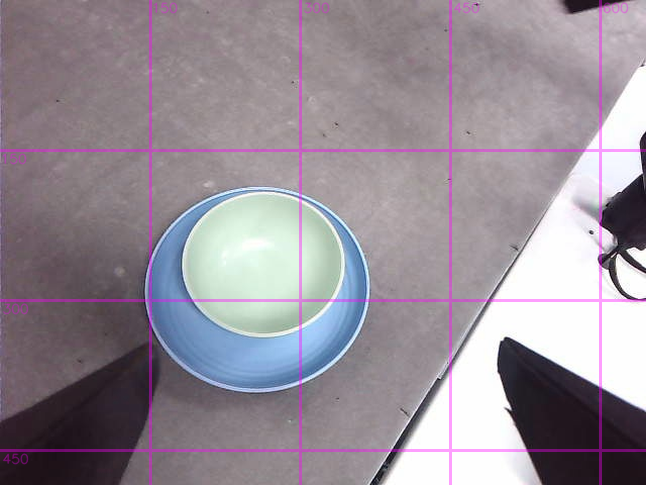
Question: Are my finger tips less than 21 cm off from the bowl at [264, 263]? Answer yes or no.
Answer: no

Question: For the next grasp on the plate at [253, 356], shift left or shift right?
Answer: left

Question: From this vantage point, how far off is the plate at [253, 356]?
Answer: 39.7 cm

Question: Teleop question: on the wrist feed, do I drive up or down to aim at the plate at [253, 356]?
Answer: down

